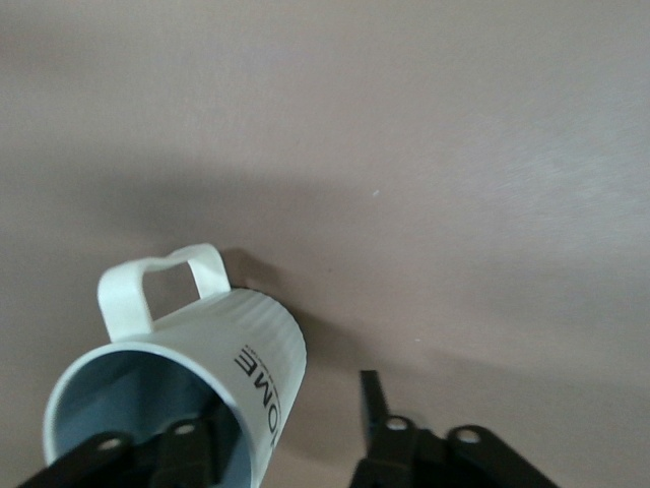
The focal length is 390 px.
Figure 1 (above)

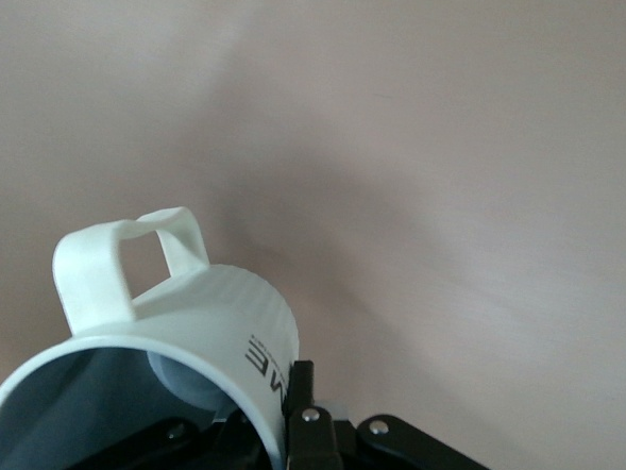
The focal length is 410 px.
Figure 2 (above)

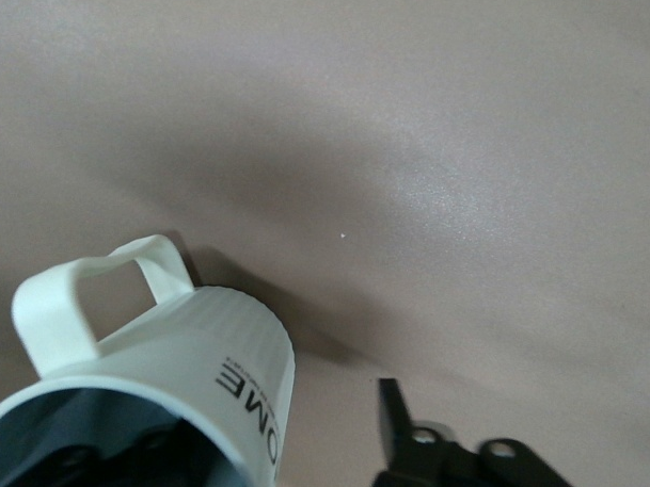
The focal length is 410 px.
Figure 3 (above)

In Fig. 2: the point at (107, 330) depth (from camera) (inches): 4.7
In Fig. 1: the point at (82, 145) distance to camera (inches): 9.0
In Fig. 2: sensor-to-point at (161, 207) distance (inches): 11.7
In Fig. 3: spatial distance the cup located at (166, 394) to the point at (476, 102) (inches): 6.2
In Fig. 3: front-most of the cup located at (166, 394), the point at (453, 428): cup located at (166, 394)
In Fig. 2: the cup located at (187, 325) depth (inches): 5.0
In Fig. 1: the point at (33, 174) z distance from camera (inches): 9.3
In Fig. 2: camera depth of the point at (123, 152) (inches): 11.9
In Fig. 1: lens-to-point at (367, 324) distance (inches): 8.6
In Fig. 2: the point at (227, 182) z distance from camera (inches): 11.3
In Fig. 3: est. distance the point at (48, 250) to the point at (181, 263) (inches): 2.6
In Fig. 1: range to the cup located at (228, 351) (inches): 5.8
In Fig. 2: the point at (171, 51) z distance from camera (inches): 11.5
